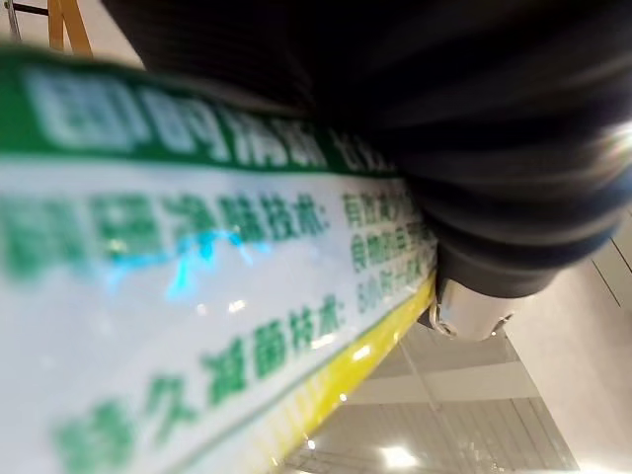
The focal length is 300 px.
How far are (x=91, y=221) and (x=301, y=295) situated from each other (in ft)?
0.113

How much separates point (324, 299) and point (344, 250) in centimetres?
1.2

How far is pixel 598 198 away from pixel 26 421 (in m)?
0.098

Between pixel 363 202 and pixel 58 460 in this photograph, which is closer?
pixel 58 460

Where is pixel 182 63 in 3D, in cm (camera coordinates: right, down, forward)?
(-3.0, -3.8, 6.3)

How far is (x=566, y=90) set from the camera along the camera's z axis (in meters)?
0.044

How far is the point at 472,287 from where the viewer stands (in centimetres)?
9.0

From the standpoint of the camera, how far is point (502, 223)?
0.066 meters

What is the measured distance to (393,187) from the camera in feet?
0.246

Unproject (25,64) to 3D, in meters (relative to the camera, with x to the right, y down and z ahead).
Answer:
(-0.038, -0.023, 0.037)

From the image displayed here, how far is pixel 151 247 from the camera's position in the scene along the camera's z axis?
0.043m

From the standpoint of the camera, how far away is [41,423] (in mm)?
36

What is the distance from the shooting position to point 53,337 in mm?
37

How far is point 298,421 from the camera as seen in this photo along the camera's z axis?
6.2 centimetres

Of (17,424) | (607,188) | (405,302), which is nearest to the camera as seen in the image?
(17,424)

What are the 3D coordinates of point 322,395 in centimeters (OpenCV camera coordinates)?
(-0.1, 3.3, 6.6)

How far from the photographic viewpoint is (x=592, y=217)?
6.1cm

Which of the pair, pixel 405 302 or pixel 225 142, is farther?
pixel 405 302

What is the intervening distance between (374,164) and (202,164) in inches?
1.54

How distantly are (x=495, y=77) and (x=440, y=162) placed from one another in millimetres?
17

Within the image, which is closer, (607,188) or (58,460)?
(58,460)

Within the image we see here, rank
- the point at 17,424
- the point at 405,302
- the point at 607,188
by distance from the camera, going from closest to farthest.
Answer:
1. the point at 17,424
2. the point at 607,188
3. the point at 405,302
